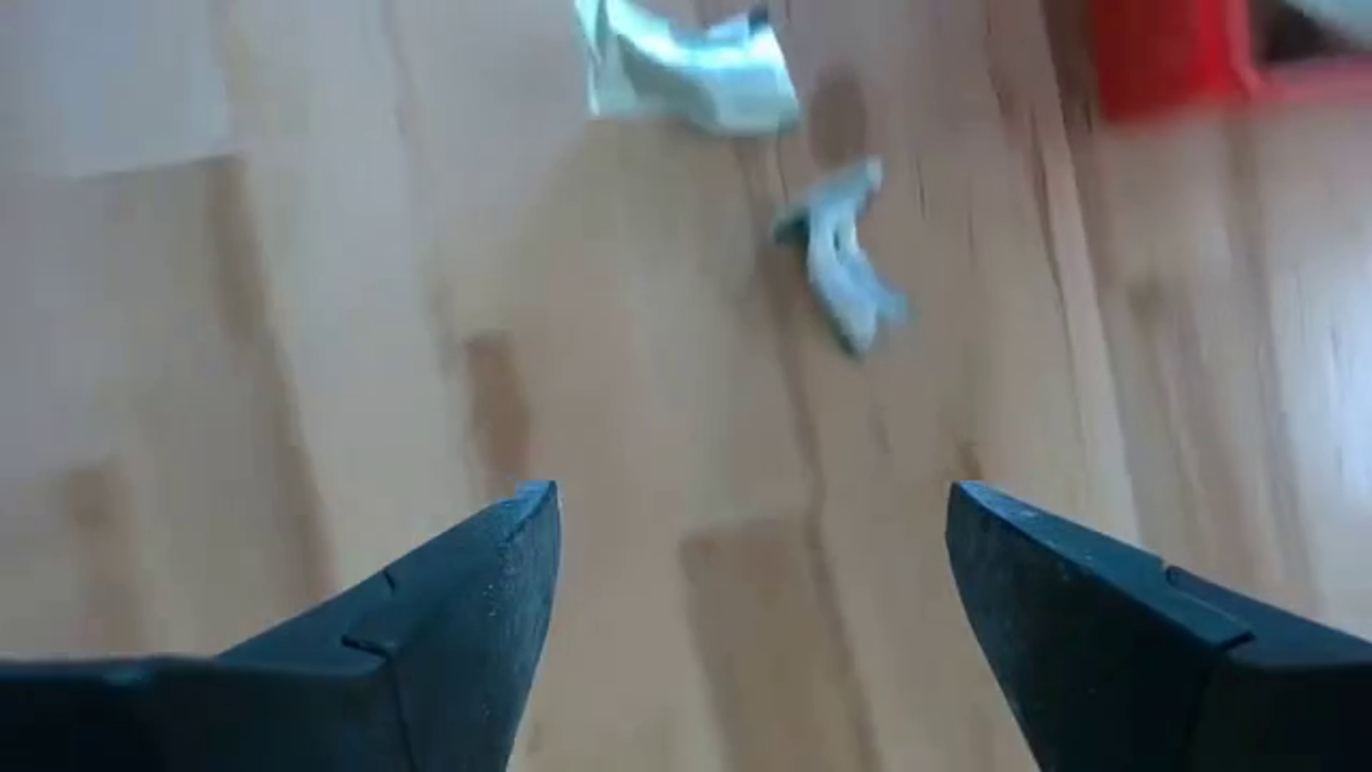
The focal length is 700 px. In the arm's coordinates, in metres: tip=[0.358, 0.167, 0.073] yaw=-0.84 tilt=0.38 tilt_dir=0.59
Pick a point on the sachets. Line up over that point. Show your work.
Sachets: pixel (687, 78)
Going straight down, the gripper lands at: (719, 463)
Error right in the picture: about -0.010 m
Error up in the picture: about 0.096 m
Picture right, in the arm's axes = (cos(yaw), sin(yaw)) = (cos(-0.84), sin(-0.84)) = (0.667, -0.745)
Picture up, in the arm's axes = (-sin(yaw), cos(yaw)) = (0.745, 0.667)
Move = error right * picture right + error up * picture up = -0.010 * (0.667, -0.745) + 0.096 * (0.745, 0.667) = (0.065, 0.071) m
Target = tip + move = (0.358, 0.167) + (0.065, 0.071) = (0.423, 0.238) m
Length of the move = sqrt(0.065^2 + 0.071^2) = 0.096 m
Lined up before moving (within 0.02 m)? 0.096 >= 0.02, so no
